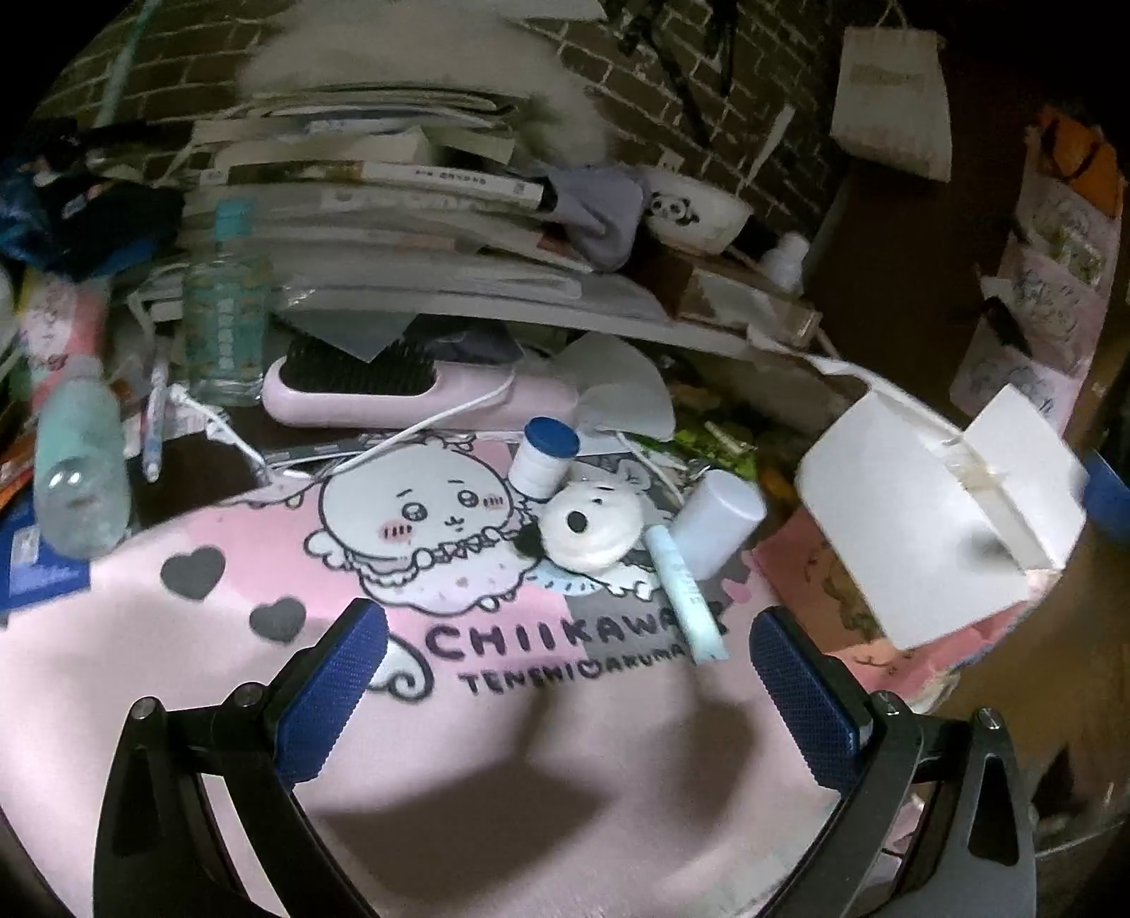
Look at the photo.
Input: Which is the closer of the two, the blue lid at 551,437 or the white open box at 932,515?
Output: white open box
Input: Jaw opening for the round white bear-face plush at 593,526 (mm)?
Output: 51
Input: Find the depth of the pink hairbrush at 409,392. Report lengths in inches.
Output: 8.5
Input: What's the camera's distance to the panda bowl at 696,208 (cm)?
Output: 28.7
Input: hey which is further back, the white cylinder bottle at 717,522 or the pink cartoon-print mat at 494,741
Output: white cylinder bottle
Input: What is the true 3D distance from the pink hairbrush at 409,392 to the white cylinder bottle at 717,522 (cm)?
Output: 17.4
